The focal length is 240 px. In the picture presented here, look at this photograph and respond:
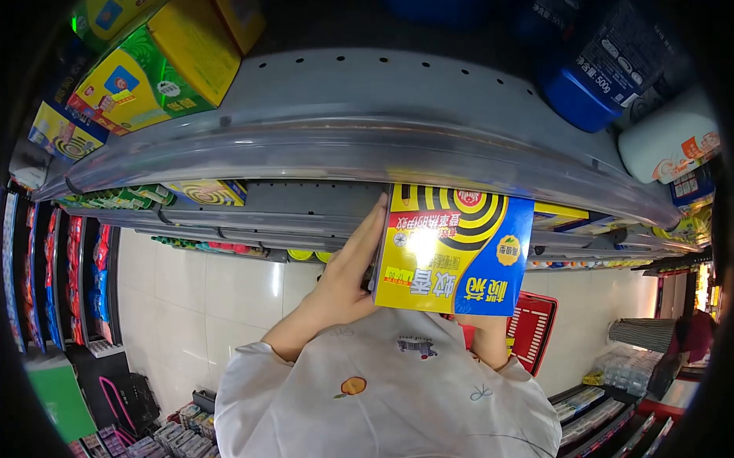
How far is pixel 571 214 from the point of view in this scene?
24.4 cm

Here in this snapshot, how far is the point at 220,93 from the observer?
10.3 centimetres

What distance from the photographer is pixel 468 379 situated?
224mm

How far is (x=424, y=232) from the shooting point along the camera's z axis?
179mm

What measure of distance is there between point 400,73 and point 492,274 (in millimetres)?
167

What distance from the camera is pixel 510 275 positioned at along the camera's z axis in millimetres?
181

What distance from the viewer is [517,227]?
17.9 cm

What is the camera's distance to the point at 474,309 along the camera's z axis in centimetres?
18.1

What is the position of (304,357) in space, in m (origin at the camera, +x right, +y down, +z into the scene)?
(-0.076, 0.157, 0.256)

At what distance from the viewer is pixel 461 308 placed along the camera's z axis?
7.11 inches

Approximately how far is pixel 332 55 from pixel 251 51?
0.204 ft

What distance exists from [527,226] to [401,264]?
0.398 feet

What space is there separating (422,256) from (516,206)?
9.5 centimetres

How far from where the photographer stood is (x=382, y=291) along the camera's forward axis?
0.18 m

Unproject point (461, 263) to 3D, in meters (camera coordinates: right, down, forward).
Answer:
(0.076, 0.027, 0.181)

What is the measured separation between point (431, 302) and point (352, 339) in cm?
15.3

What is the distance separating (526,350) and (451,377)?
735mm

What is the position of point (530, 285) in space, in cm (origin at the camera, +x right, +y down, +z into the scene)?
(108.3, 37.2, 128.2)
